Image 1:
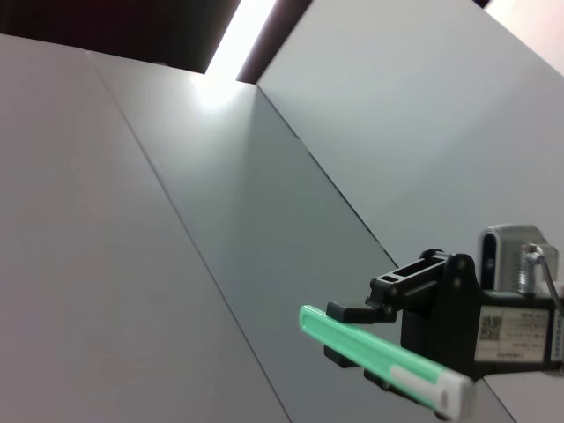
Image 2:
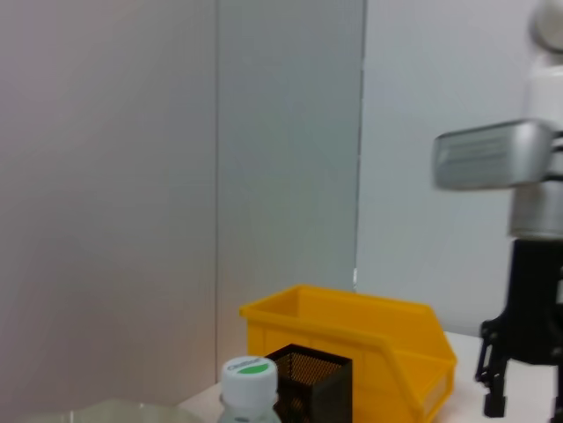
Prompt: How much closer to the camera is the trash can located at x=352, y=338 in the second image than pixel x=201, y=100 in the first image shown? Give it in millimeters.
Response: 467 millimetres

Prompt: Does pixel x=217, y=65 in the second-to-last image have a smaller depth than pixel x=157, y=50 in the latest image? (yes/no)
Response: no

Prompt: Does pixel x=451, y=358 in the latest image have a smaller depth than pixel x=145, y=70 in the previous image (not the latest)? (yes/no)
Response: yes

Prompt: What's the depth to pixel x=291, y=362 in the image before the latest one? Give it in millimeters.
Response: 660 millimetres

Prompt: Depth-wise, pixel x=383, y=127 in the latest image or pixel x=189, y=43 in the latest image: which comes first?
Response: pixel x=189, y=43 in the latest image

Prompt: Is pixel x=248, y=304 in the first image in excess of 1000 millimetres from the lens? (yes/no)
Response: no

